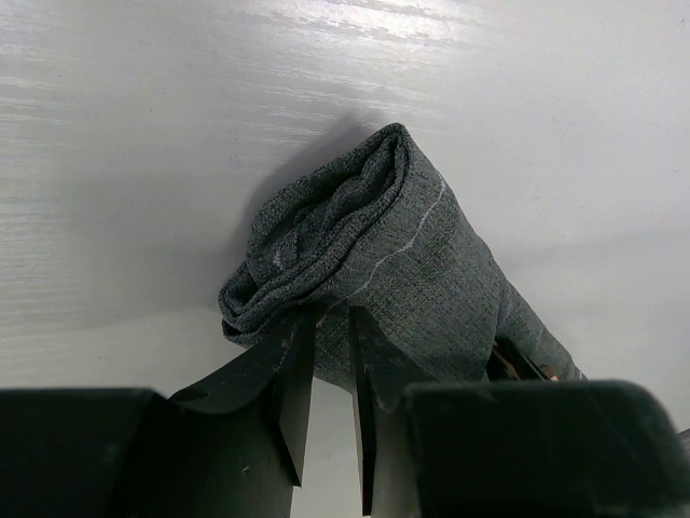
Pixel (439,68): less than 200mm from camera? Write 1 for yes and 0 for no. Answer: 1
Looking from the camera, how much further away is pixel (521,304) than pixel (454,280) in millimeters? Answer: 49mm.
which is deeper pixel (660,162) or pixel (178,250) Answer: Pixel (660,162).
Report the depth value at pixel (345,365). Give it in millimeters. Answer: 151mm.
